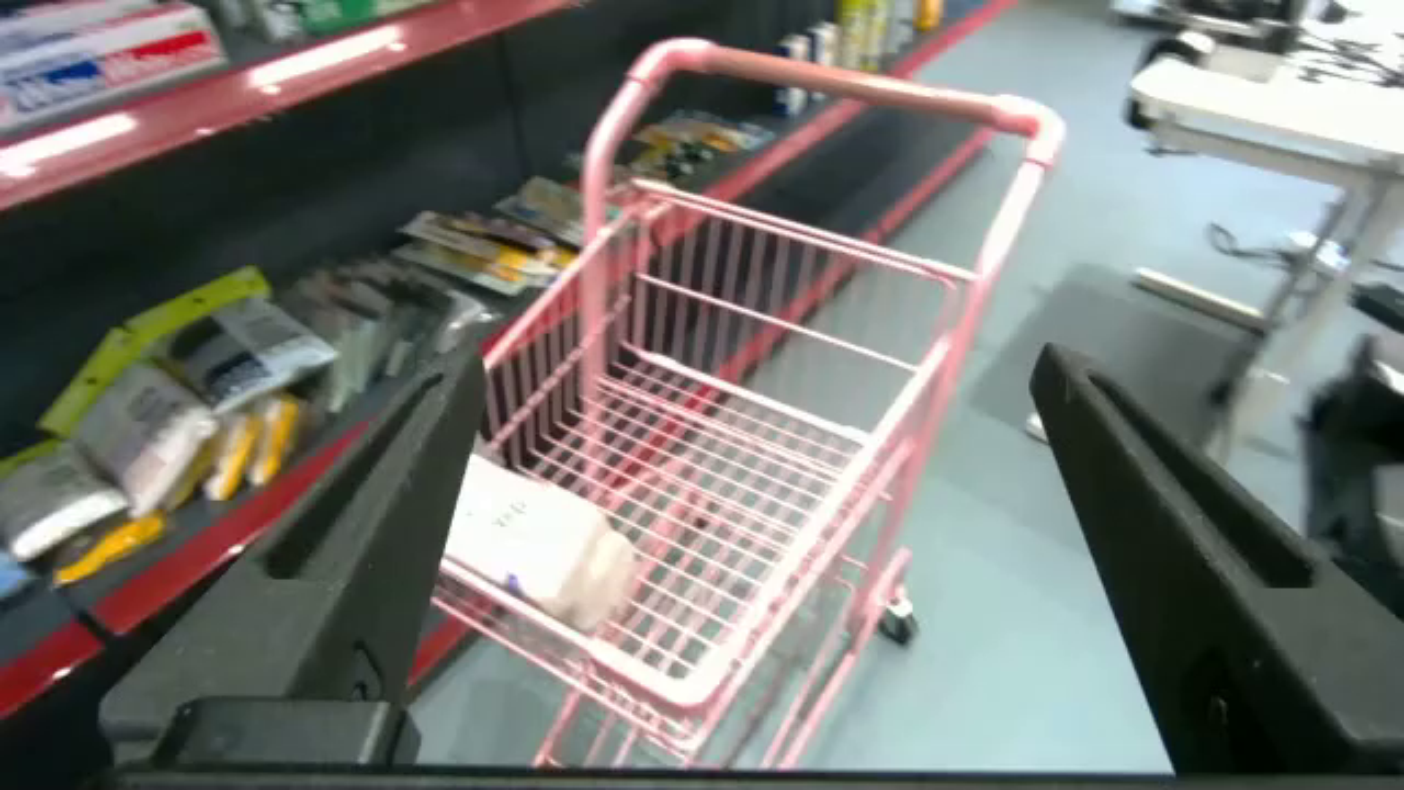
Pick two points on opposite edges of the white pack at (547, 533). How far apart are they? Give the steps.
Real span ≈ 7.9 cm
Edges: (516, 596), (568, 492)
Span in pixels = √((568 − 516)² + (596 − 492)²) = 116 px
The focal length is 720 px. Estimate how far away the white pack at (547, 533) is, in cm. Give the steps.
Depth = focal length × real span / span in pixels = 720 × 7.9 / 116 = 49.0 cm
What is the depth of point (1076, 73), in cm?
254.1
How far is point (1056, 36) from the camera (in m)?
2.762
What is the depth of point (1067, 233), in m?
1.894
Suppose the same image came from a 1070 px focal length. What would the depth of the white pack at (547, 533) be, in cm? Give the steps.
Depth = focal length × real span / span in pixels = 1070 × 7.9 / 116 = 72.9 cm
